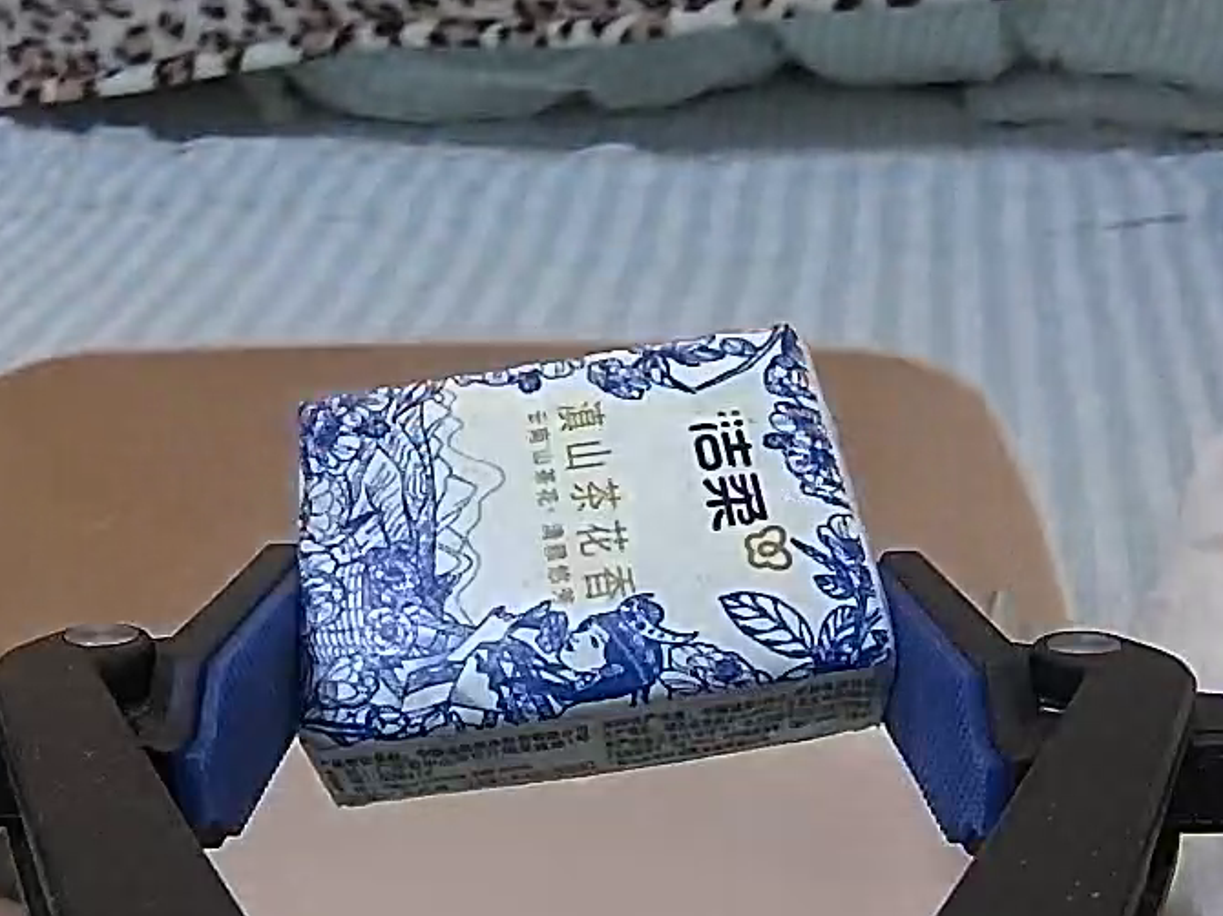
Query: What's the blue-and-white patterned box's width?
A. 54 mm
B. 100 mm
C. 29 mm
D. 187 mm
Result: A. 54 mm
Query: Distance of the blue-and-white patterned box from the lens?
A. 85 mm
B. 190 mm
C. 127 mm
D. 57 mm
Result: C. 127 mm
